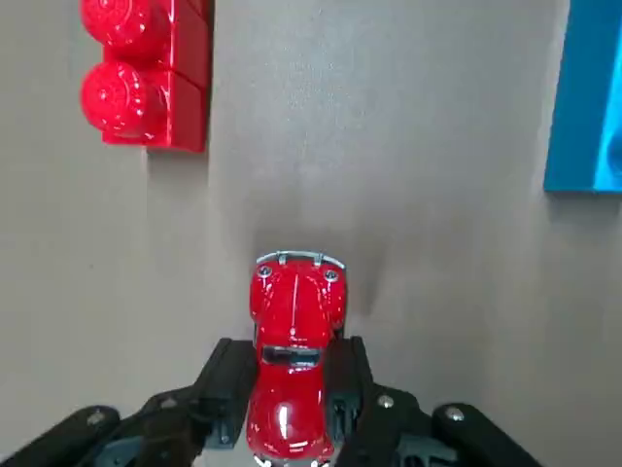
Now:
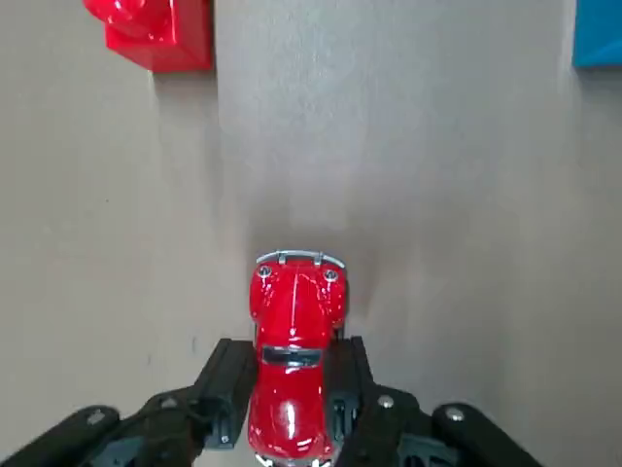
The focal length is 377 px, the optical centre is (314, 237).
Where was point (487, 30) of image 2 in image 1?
[469, 147]
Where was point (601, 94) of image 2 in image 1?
[567, 218]
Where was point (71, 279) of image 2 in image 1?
[50, 334]
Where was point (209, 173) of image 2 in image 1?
[194, 249]
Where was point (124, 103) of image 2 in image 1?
[118, 174]
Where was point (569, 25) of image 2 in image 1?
[543, 153]
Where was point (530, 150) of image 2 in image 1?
[499, 261]
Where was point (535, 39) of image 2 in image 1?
[512, 161]
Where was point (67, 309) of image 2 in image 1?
[43, 362]
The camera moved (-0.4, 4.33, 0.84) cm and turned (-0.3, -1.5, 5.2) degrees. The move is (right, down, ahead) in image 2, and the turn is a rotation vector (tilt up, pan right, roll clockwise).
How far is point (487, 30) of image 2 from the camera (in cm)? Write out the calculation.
Match in image 1: (469, 147)
Lens distortion: small
Without the rotation = (469, 147) rotated by (0.3, 1.5, -5.2) degrees = (472, 130)
Disparity in y = 130 - 30 = 100 px
Pixels from centre = 130 - 237 = -107 px
Depth = (focal length × move down - pixels from centre × move ahead) / disparity = (377 × 4.33 - (-107) × 0.84) / 100 = (1632.41 - (-89.88)) / 100 = 1722.29 / 100 = 17.2 cm
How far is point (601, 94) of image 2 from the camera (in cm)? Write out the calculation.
Match in image 1: (567, 218)
Lens distortion: small
Without the rotation = (567, 218) rotated by (0.3, 1.5, -5.2) degrees = (579, 192)
Disparity in y = 192 - 94 = 98 px
Pixels from centre = 192 - 237 = -45 px
Depth = (focal length × move down - pixels from centre × move ahead) / disparity = (377 × 4.33 - (-45) × 0.84) / 98 = (1632.41 - (-37.8)) / 98 = 1670.21 / 98 = 17.0 cm
